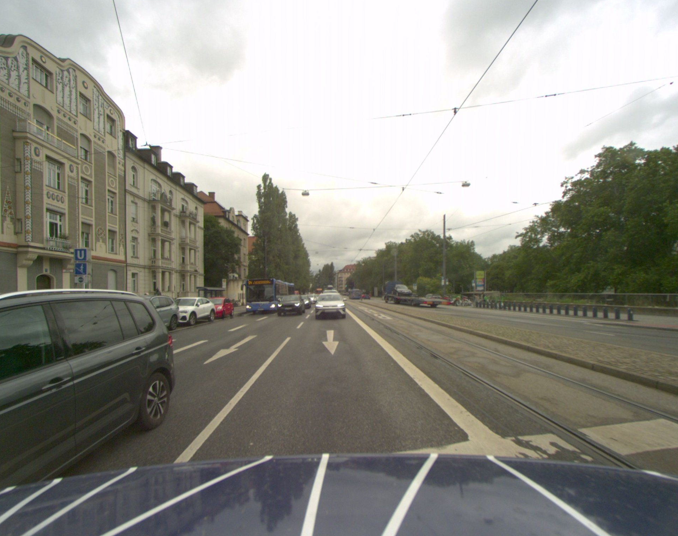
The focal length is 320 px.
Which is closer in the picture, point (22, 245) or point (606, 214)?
point (22, 245)

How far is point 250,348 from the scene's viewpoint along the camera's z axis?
9788mm

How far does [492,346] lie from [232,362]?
6.87 meters

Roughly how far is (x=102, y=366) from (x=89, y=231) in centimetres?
3125

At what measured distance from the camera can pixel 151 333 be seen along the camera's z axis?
3.82 metres

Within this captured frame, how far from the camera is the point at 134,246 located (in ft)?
112

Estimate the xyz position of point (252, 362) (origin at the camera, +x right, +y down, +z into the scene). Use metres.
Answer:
(-2.16, 2.34, 7.68)

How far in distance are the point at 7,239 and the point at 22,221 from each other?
1.52 m

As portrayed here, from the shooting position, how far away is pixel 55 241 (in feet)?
72.2

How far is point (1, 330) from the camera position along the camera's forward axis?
2139mm

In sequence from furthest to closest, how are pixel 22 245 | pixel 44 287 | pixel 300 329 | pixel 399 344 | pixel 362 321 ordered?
1. pixel 44 287
2. pixel 22 245
3. pixel 362 321
4. pixel 300 329
5. pixel 399 344

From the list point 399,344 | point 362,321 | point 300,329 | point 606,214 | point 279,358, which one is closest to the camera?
point 279,358

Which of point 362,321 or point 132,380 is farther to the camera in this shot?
point 362,321

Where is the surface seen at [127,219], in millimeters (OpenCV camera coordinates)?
(-21660, -4805, 32155)

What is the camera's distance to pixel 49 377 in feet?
7.53

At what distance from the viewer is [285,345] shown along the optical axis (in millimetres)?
9943

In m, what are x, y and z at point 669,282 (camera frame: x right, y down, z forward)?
(37.67, 1.86, 38.39)

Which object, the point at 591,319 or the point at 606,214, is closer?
the point at 591,319

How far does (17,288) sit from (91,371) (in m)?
25.6

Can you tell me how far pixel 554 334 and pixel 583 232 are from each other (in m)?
49.8

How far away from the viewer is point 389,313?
2153cm

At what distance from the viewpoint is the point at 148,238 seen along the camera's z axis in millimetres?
35794

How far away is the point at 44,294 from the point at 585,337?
105 feet
